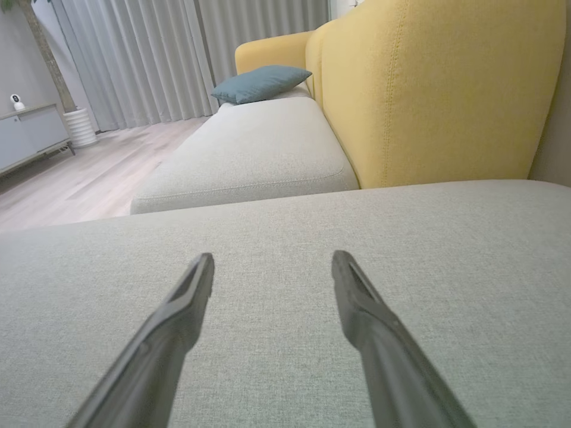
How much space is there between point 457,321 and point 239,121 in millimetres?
1067

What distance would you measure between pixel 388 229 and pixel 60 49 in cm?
437.2

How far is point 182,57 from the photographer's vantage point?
3.460 metres

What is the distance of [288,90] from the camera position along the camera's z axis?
1.907 meters

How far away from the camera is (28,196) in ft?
6.185

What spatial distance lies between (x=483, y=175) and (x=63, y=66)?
4247 mm

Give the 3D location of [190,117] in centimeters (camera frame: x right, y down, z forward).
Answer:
(-121.9, -122.8, 376.4)

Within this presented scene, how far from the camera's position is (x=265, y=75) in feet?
5.746

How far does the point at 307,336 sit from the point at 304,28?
380.0 cm

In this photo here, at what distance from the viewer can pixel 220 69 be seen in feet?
11.667

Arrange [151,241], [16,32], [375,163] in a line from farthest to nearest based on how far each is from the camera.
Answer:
[16,32] > [375,163] > [151,241]

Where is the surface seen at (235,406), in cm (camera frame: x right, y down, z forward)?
(-3.5, 13.8, 19.6)

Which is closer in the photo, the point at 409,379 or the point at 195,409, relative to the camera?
the point at 409,379

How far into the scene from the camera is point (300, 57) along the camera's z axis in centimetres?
263.8

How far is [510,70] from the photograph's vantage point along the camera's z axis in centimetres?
49.8

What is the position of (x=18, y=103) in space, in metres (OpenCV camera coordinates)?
(-2.414, -1.009, 2.522)

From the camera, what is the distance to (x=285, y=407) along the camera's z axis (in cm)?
19.3

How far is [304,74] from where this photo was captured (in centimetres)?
173.6

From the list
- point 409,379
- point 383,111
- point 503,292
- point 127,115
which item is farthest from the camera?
point 127,115

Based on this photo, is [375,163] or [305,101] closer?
[375,163]

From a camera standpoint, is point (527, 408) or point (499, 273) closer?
point (527, 408)

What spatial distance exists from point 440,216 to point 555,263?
0.123m

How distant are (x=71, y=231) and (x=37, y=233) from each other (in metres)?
0.083
